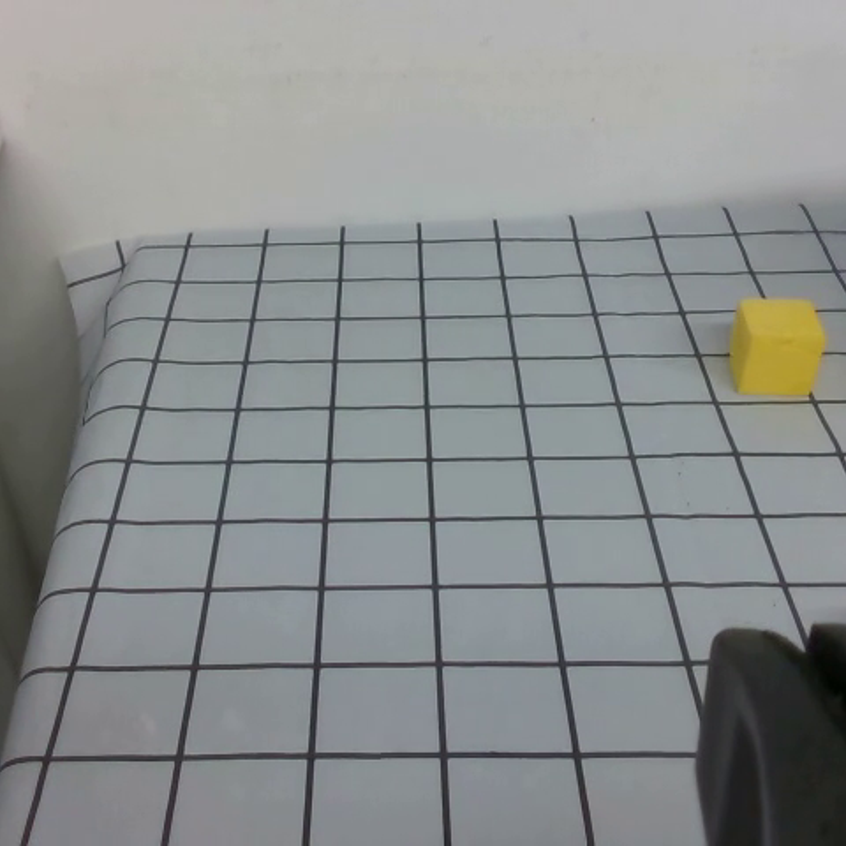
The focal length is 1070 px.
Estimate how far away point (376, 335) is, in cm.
65.7
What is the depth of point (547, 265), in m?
0.718
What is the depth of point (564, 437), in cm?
57.8
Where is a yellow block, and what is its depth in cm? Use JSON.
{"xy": [778, 339], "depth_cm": 58.2}
